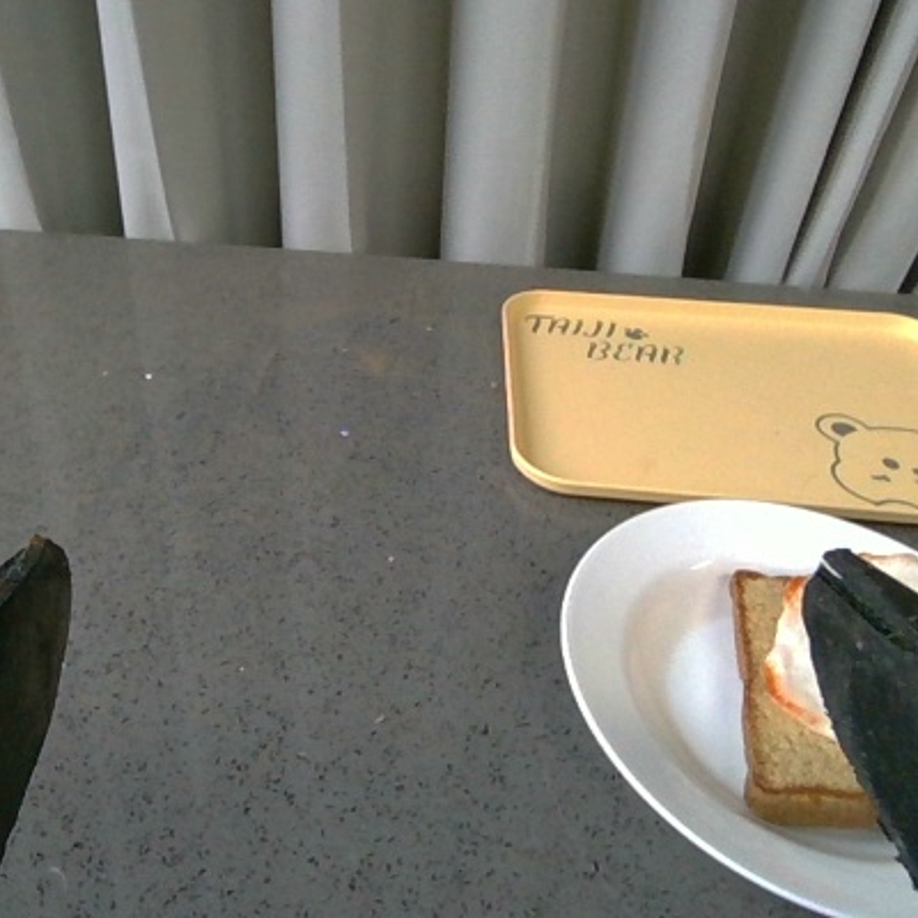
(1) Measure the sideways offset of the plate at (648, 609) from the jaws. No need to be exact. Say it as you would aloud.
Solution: twelve centimetres to the right
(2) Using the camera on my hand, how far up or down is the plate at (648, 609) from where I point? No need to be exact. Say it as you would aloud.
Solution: twenty-two centimetres down
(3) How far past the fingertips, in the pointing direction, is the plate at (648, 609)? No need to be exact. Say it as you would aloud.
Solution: twenty-two centimetres
